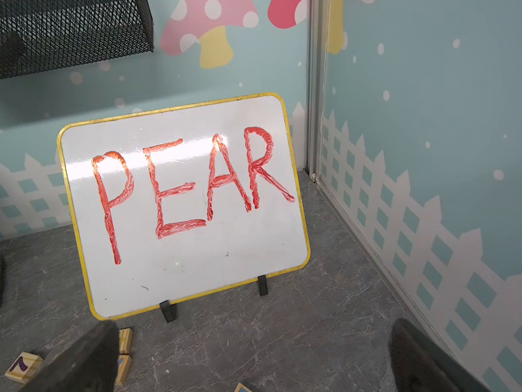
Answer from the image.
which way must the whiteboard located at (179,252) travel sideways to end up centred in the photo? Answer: right
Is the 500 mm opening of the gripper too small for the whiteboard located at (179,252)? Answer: No
